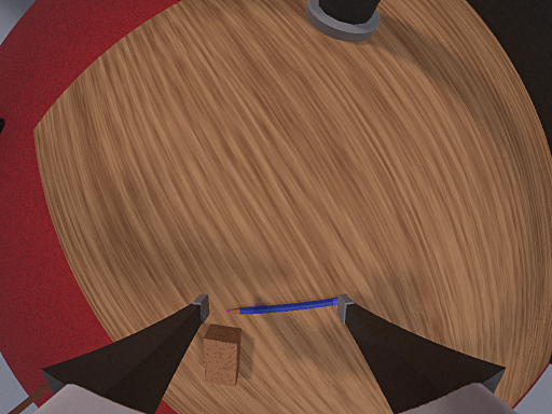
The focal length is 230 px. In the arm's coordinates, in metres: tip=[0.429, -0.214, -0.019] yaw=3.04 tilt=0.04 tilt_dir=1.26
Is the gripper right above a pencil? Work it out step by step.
Pencil: at (285, 306)
Going straight down, the gripper lands at: (273, 275)
Error right in the image ≈ 0.011 m
Error up in the image ≈ -0.030 m
Image right, in the arm's axes = (cos(yaw), sin(yaw)) = (cos(3.04), sin(3.04)) = (-0.995, 0.101)
Image up, in the arm's axes = (-sin(yaw), cos(yaw)) = (-0.101, -0.995)
Move = error right × image right + error up × image up = 0.011 × (-0.995, 0.101) + (-0.030) × (-0.101, -0.995) = (-0.008, 0.031) m
Target = tip + move = (0.429, -0.214) + (-0.008, 0.031) = (0.421, -0.183) m
Length of the move = √((-0.008)² + 0.031²) = 0.032 m
Lined up (within 0.02 m)? 0.032 ≥ 0.02, so no
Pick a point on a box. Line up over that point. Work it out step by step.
Box: at (222, 354)
Going straight down, the gripper lands at: (273, 275)
Error right in the image ≈ -0.048 m
Error up in the image ≈ -0.073 m
Image right, in the arm's axes = (cos(yaw), sin(yaw)) = (cos(3.04), sin(3.04)) = (-0.995, 0.101)
Image up, in the arm's axes = (-sin(yaw), cos(yaw)) = (-0.101, -0.995)
Move = error right × image right + error up × image up = -0.048 × (-0.995, 0.101) + (-0.073) × (-0.101, -0.995) = (0.055, 0.068) m
Target = tip + move = (0.429, -0.214) + (0.055, 0.068) = (0.484, -0.146) m
Length of the move = √(0.055² + 0.068²) = 0.087 m
Lined up before moving (within 0.02 m)? 0.087 ≥ 0.02, so no
